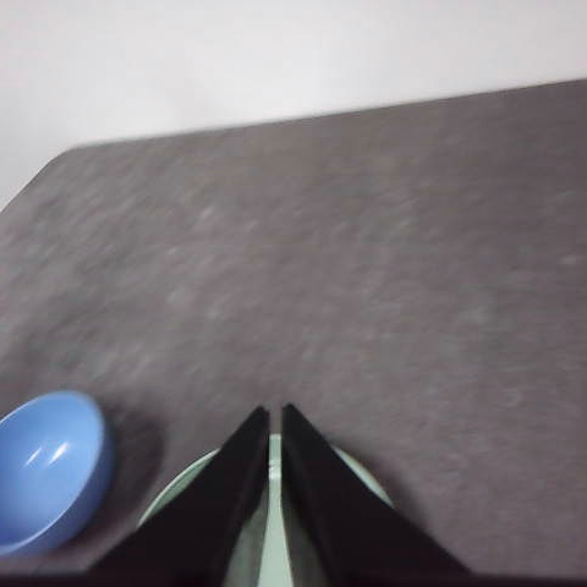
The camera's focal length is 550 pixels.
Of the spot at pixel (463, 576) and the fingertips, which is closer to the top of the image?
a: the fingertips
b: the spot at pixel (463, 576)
a
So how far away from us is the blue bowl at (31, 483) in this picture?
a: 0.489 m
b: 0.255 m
a
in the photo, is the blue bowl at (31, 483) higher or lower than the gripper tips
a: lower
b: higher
a
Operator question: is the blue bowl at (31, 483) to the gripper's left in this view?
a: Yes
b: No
a
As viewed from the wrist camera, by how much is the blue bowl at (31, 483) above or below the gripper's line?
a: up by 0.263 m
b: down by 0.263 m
b
